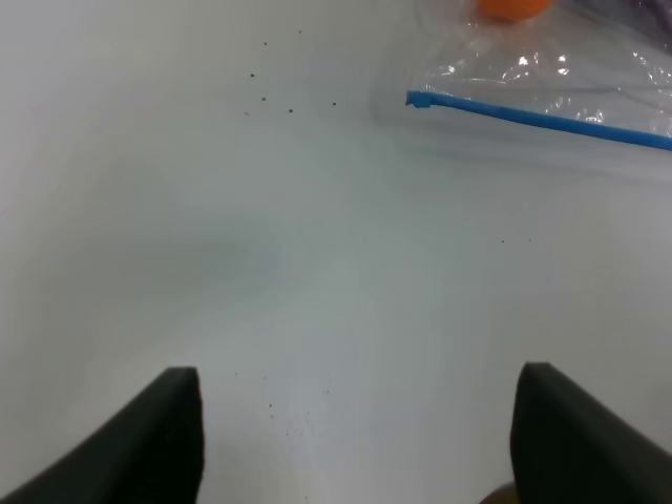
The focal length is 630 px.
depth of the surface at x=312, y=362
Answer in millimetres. 371 mm
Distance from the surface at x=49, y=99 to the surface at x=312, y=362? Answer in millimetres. 276 mm
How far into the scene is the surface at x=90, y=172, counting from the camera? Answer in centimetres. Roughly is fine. 43 cm
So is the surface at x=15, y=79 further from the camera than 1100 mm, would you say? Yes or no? No
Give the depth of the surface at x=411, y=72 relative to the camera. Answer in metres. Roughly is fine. 0.50 m
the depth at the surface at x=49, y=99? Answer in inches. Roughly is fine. 18 in
